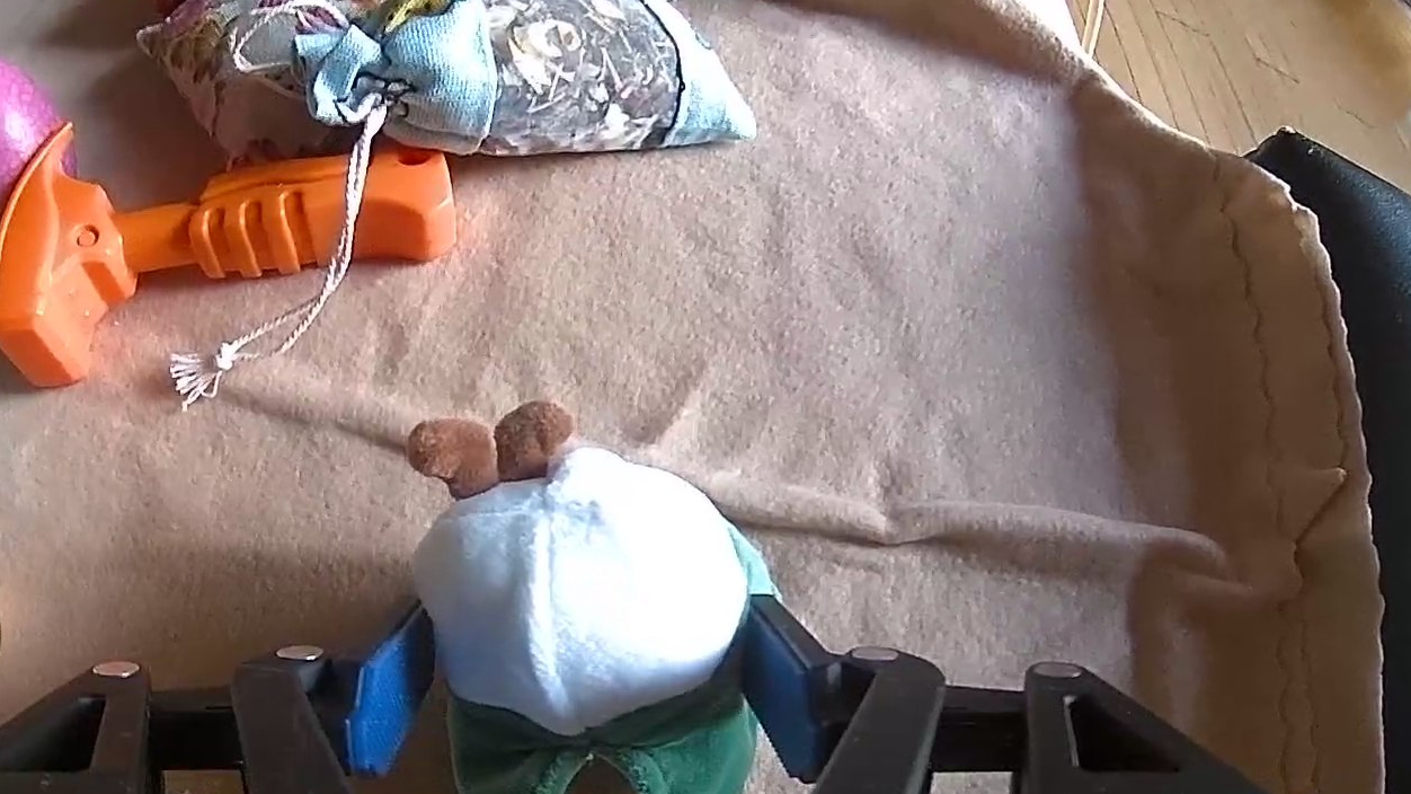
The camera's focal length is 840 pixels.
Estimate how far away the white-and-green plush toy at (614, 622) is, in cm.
12.5
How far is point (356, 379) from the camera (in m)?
0.22
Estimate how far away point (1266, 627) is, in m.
0.17
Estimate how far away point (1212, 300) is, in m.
0.22
